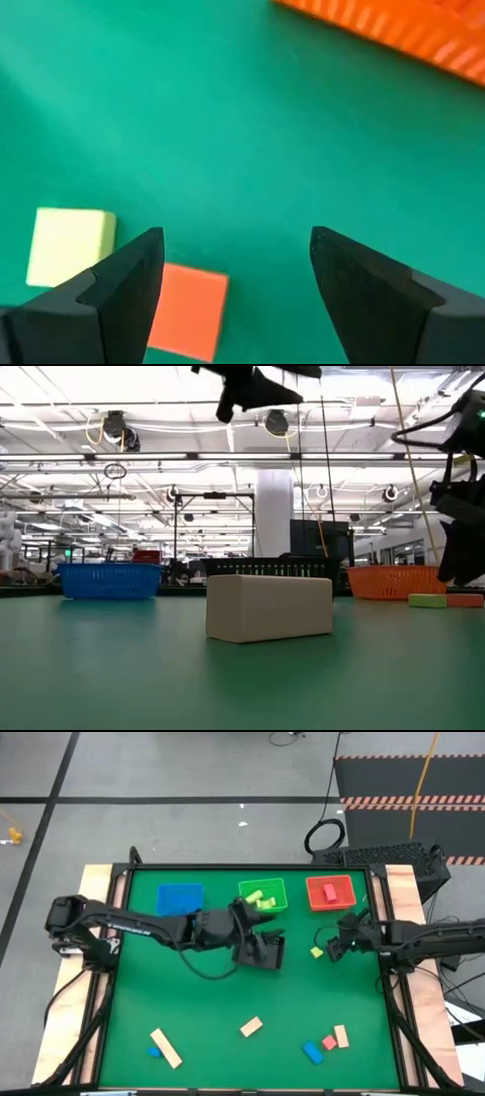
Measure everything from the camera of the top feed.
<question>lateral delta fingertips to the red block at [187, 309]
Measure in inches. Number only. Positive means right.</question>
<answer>-0.7</answer>
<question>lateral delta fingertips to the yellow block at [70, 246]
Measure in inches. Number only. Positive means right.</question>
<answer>-2.5</answer>
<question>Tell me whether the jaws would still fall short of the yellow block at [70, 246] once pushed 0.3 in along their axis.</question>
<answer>yep</answer>
